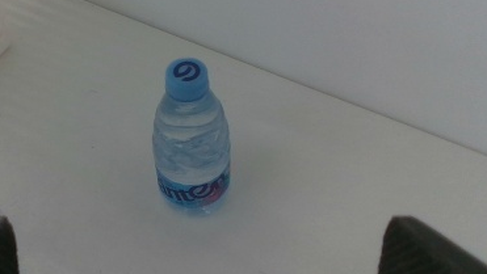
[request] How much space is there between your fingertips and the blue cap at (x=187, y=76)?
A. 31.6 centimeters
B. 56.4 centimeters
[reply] A. 31.6 centimeters
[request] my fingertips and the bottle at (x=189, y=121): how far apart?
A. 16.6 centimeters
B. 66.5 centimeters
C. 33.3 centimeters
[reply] C. 33.3 centimeters
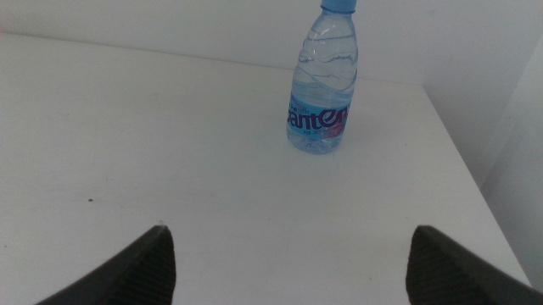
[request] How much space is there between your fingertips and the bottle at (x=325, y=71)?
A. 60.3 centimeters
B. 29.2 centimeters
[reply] B. 29.2 centimeters
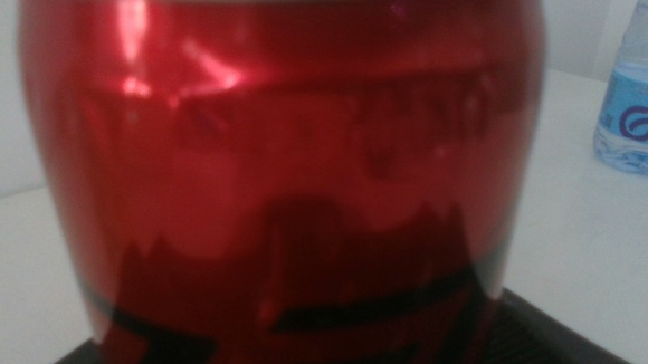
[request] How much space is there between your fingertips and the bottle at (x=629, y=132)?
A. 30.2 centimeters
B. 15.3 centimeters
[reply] A. 30.2 centimeters
